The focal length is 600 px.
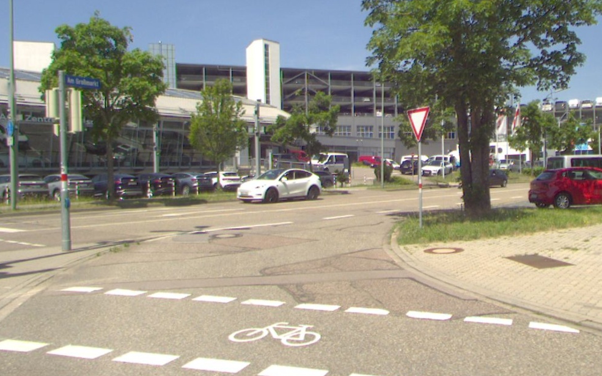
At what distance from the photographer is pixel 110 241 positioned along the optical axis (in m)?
14.4

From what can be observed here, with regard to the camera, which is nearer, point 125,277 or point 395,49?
point 125,277

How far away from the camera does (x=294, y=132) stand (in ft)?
115

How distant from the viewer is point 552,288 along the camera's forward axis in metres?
7.70

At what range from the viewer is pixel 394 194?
36.0 metres

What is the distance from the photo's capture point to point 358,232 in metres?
15.5

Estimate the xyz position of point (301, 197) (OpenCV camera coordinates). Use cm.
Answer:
(13, 51, 3279)

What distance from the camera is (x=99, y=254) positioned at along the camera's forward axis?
39.8ft

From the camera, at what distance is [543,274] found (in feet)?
28.1

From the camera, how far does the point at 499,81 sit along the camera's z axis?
1374 centimetres

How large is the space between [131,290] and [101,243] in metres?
5.90

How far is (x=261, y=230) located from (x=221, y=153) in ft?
69.3

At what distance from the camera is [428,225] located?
585 inches

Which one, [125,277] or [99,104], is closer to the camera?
[125,277]

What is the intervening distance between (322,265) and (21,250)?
6491 millimetres

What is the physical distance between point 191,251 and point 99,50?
1900cm

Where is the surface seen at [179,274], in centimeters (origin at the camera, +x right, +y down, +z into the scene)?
(-182, 127, 954)

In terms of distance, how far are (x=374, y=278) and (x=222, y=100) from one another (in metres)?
28.7

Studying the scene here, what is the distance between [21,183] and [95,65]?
6940 mm

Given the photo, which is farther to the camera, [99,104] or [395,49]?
[99,104]

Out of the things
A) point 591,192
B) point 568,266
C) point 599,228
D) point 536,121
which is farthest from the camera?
point 536,121

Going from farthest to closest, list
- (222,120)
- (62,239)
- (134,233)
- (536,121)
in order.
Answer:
1. (536,121)
2. (222,120)
3. (134,233)
4. (62,239)

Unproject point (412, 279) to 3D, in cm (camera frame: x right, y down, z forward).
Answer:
(168, 131, 888)
